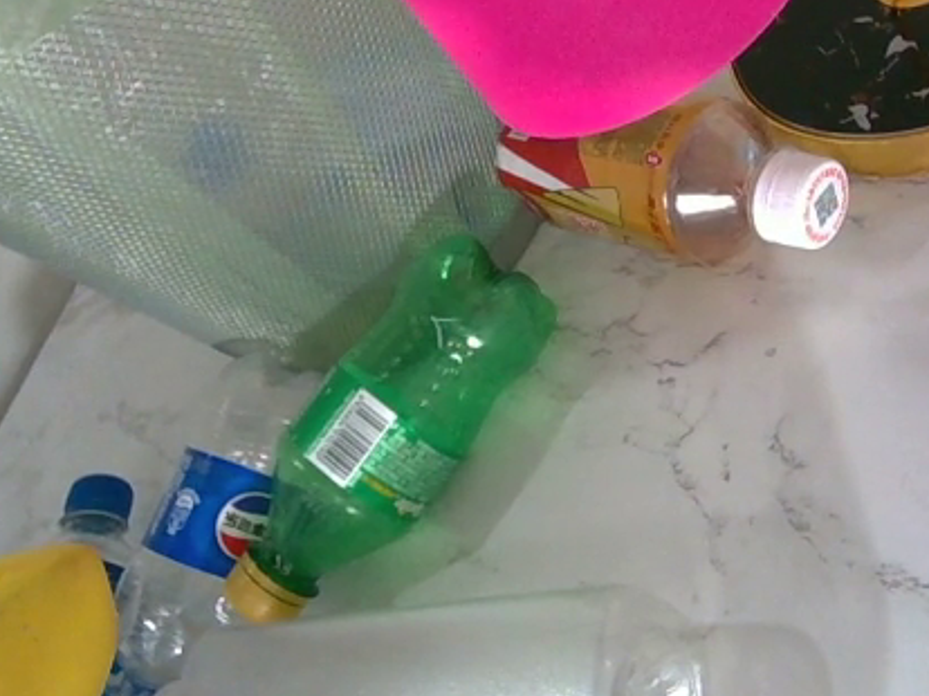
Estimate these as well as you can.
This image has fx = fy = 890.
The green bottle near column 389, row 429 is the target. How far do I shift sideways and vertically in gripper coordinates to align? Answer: You'd move 0.056 metres to the left and 0.113 metres down.
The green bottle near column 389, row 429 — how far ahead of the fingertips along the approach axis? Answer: Around 0.187 metres to go.
